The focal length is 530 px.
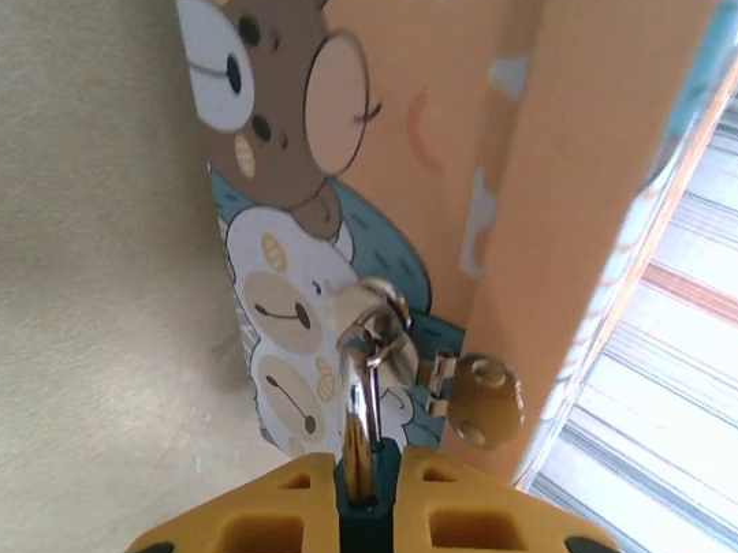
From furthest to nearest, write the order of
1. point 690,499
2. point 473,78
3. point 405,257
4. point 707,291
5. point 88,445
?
point 707,291 > point 690,499 > point 88,445 > point 405,257 > point 473,78

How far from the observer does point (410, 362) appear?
0.287 feet

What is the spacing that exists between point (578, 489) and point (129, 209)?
2.143 feet

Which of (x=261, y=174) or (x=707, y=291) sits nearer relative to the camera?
(x=261, y=174)

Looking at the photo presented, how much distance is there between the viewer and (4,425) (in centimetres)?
10.8

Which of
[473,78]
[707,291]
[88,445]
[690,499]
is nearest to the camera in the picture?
[473,78]

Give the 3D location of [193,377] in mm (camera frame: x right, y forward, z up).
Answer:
(-48, 146, -28)

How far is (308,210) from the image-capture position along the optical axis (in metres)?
0.086

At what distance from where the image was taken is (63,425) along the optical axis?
11.9cm

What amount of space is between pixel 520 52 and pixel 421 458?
62mm

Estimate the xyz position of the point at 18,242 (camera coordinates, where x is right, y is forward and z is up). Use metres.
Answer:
(-0.063, 0.093, 0.006)

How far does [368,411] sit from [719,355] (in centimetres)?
68.3

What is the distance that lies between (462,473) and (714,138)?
0.795m

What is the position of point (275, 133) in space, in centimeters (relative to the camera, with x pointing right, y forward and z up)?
(-1.4, 8.2, 2.2)

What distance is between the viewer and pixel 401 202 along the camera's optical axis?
2.83 inches

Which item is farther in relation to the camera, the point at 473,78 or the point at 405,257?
the point at 405,257

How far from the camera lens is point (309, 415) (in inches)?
4.95

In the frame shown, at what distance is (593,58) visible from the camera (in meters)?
0.049

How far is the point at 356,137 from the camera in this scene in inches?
2.81

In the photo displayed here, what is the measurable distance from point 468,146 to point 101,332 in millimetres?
93

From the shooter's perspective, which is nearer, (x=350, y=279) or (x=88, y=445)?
(x=350, y=279)

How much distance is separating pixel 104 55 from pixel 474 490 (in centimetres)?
9.2

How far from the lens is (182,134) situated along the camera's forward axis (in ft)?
0.354
